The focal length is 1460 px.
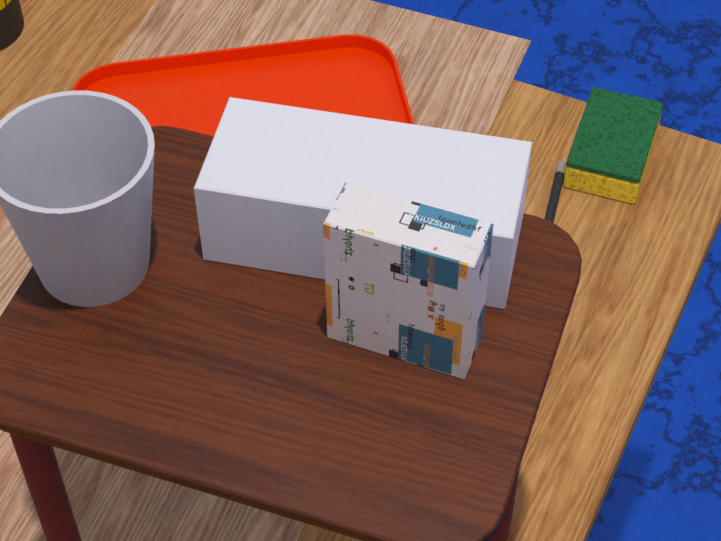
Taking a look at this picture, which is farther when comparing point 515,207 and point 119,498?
point 119,498

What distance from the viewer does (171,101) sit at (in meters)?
1.217

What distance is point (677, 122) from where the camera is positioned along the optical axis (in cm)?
234.3

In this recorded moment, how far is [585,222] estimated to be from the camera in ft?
3.727

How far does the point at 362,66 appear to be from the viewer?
1.244 m

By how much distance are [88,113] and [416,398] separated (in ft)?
0.680

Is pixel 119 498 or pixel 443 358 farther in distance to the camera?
pixel 119 498

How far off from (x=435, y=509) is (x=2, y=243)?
0.586 metres

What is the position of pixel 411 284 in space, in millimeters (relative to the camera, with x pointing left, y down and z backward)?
(-22, 6, -646)

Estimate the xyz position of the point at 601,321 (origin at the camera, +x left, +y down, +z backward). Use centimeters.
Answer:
(-17.8, 3.7, -107.4)

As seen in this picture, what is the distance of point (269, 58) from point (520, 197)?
60.3 cm

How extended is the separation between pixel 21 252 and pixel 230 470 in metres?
0.516

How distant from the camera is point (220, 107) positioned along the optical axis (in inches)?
47.73

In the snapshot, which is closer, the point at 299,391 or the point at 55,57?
the point at 299,391

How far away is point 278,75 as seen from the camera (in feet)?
4.059

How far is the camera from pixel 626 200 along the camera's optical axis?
1.145 meters

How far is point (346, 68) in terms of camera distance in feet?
4.075
